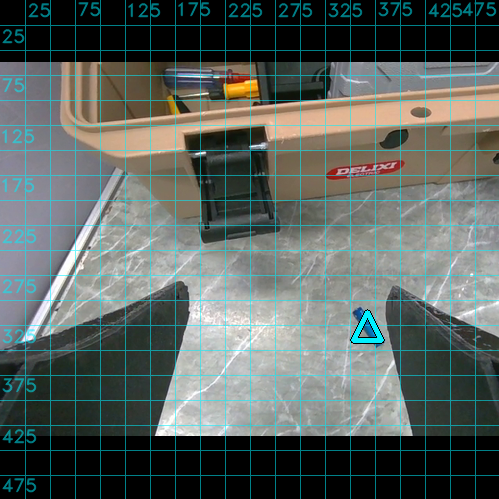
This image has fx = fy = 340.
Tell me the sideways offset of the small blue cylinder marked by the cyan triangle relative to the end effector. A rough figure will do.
7 centimetres to the right
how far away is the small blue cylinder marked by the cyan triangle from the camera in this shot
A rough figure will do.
Approximately 34 centimetres
